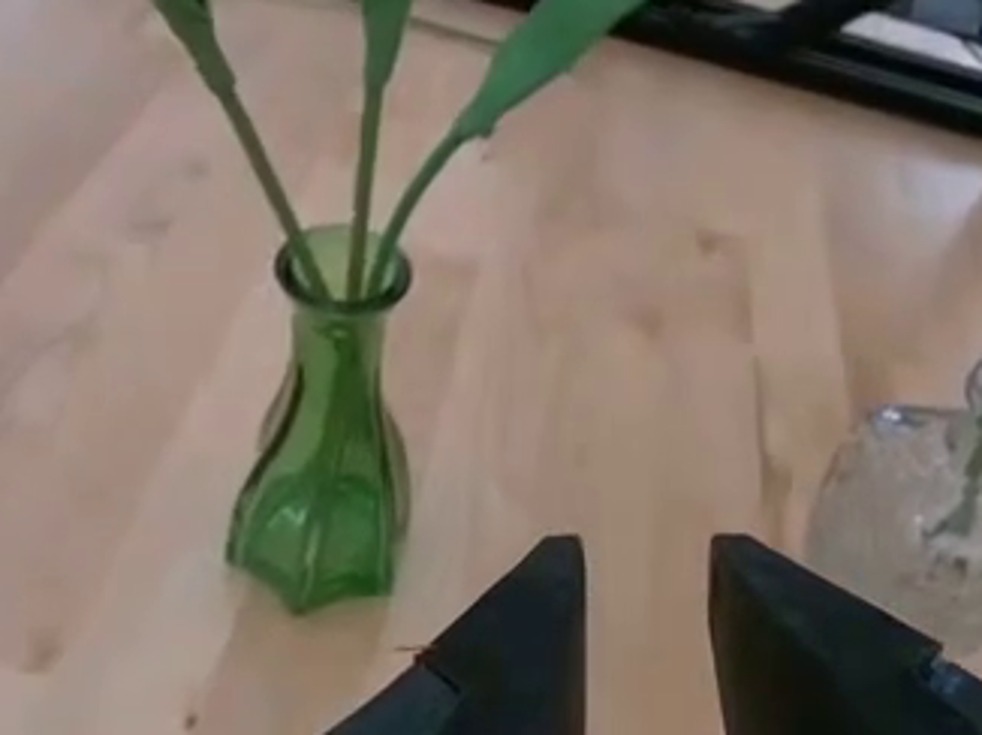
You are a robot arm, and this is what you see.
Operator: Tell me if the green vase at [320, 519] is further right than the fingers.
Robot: No
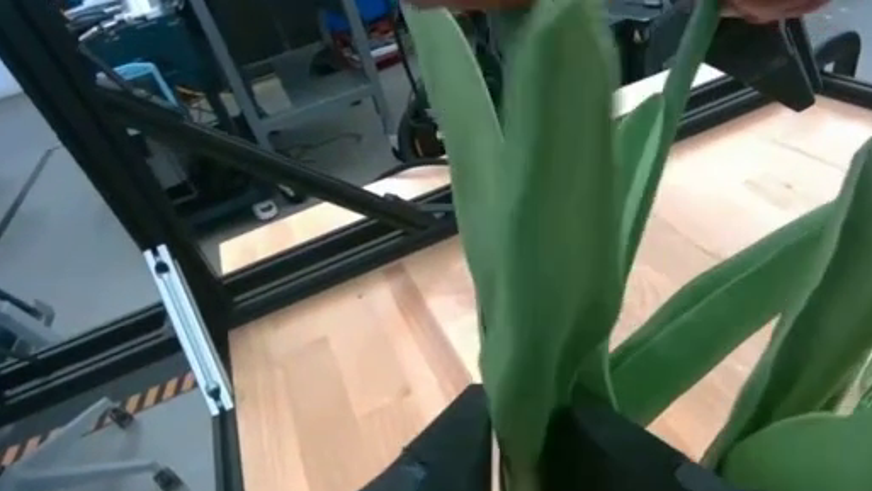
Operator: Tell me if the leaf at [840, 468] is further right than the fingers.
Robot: Yes
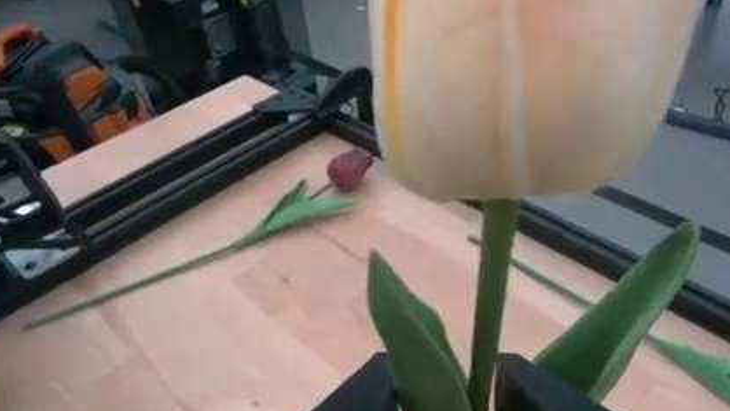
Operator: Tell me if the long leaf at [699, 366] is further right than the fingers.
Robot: Yes
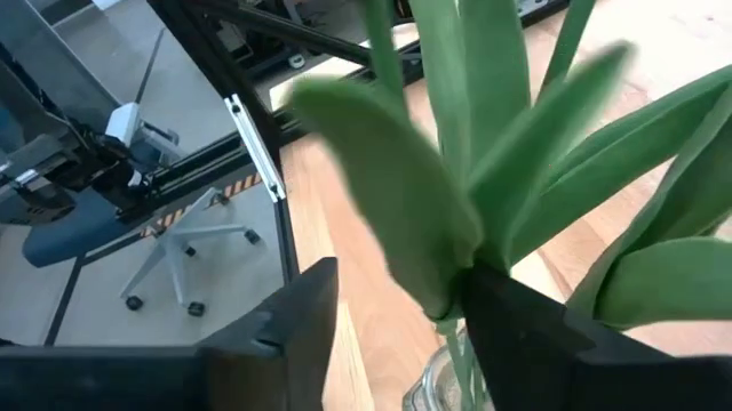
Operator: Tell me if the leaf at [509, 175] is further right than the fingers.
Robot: Yes
